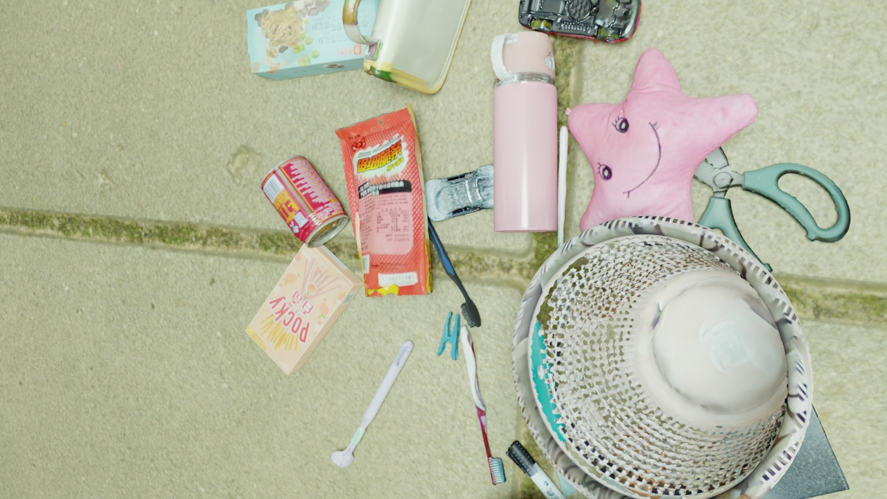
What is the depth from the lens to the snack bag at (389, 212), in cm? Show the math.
Edge pixels: (373, 117), (404, 295)
True span across the line of sight ≈ 20.5 cm
Span in the image = √((404 - 373)² + (295 - 117)²) = 181 px
Focal length ≈ 640 px
Depth = focal length × true span / span in the image = 640 × 20.5 / 181 = 72.5 cm
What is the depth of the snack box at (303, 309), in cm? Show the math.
Edge pixels: (338, 259), (266, 354)
True span across the line of sight ≈ 14.9 cm
Span in the image = √((338 - 266)² + (354 - 259)²) = 119 px
Depth = focal length × true span / span in the image = 640 × 14.9 / 119 = 80.1 cm
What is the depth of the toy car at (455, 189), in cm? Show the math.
Edge pixels: (426, 202), (493, 185)
True span across the line of sight ≈ 7.7 cm
Span in the image = √((493 - 426)² + (202 - 185)²) = 69 px
Depth = focal length × true span / span in the image = 640 × 7.7 / 69 = 71.4 cm
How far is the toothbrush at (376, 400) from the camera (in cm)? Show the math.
Edge pixels: (413, 343), (336, 466)
True span across the line of sight ≈ 17.6 cm
Span in the image = √((413 - 336)² + (466 - 343)²) = 145 px
Depth = focal length × true span / span in the image = 640 × 17.6 / 145 = 77.7 cm
